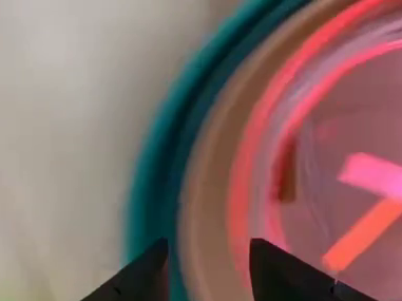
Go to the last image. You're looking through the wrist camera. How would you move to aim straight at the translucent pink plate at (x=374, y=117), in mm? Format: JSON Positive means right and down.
{"right_mm": 73, "down_mm": -34}
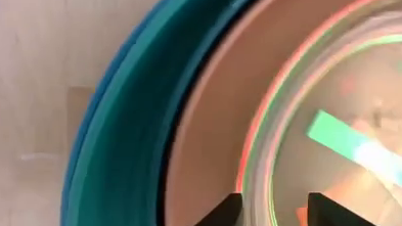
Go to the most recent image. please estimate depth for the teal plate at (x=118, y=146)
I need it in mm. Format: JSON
{"result_mm": 103}
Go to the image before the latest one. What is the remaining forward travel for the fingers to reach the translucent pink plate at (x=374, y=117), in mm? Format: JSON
{"result_mm": 56}
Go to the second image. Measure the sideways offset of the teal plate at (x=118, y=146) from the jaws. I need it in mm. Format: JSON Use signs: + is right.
{"right_mm": -51}
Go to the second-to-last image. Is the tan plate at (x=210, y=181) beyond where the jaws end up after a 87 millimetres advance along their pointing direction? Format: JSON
{"result": false}
